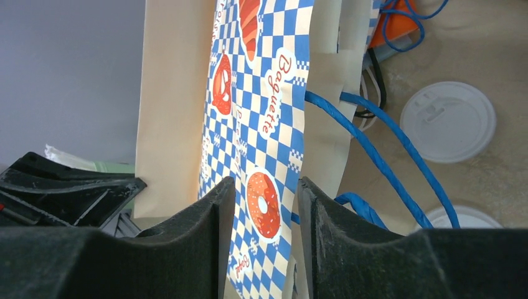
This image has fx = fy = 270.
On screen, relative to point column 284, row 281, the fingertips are higher.
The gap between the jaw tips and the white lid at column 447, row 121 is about 0.24 m.
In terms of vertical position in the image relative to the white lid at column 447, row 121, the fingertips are further down.
